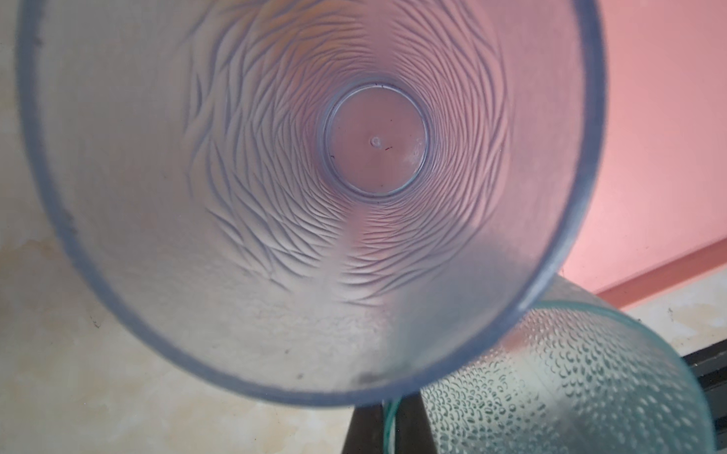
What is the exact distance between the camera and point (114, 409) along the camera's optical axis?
238 mm

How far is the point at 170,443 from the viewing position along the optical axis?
240 millimetres

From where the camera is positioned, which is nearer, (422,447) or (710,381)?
(422,447)

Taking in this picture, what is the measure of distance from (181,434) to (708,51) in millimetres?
374

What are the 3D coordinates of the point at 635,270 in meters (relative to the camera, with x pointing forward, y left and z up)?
(0.179, -0.154, -0.023)

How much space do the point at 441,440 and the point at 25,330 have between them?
10.68 inches

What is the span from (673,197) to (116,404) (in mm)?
360

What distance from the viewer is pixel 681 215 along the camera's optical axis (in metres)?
0.170

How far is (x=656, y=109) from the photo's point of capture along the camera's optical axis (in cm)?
16.1

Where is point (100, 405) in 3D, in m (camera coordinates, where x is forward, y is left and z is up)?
(0.239, 0.174, -0.110)

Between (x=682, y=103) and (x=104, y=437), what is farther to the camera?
(x=104, y=437)

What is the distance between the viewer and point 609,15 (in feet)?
0.508

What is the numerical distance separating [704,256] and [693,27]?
0.112 meters

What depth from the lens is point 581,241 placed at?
179mm

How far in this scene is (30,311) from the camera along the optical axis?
0.229 metres

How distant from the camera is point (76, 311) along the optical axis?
226mm

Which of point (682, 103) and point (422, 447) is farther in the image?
point (682, 103)
